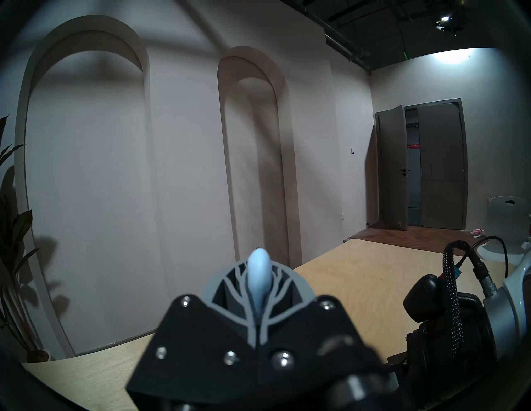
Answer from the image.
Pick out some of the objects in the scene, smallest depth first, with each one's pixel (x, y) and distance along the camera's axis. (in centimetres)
1. grey door: [443, 194]; 304.2 cm
2. grey door: [391, 138]; 348.2 cm

